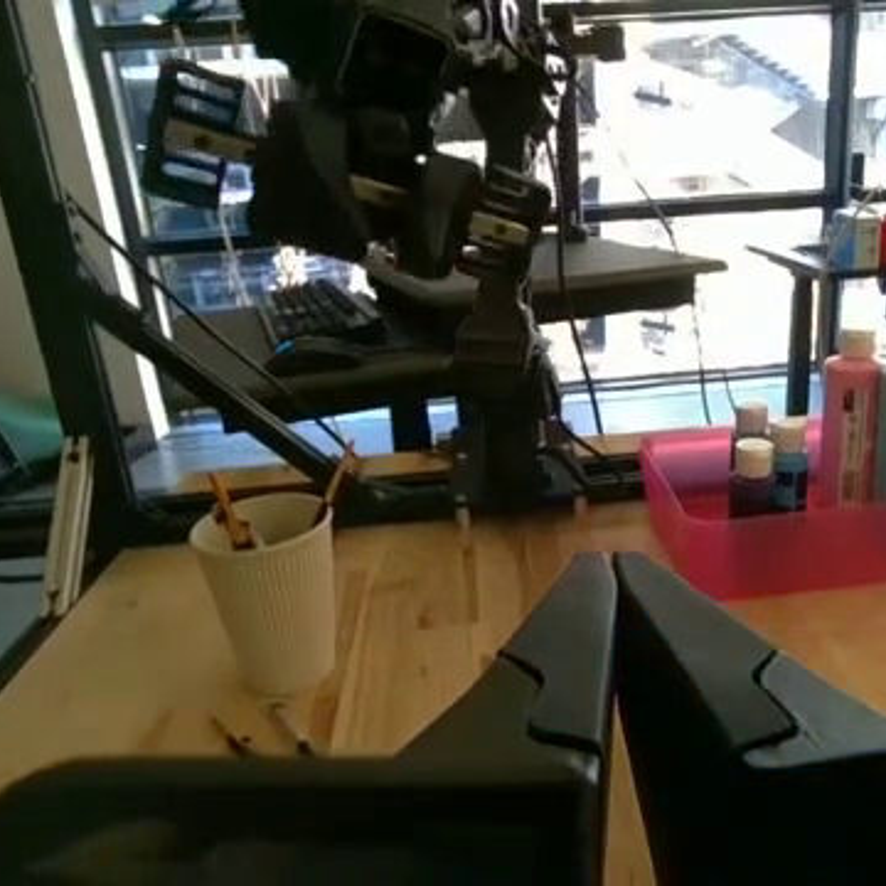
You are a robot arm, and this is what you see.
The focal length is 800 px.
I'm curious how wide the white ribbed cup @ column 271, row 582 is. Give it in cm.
around 7.1 cm

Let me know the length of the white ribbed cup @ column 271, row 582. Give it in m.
around 0.123 m

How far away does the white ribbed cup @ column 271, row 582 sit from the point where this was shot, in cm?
around 46.1 cm

